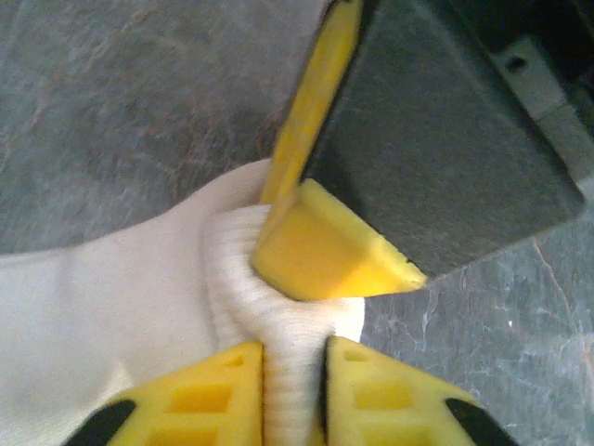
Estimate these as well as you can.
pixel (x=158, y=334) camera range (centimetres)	9.8
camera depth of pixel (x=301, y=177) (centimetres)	6.6
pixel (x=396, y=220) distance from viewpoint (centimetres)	6.7
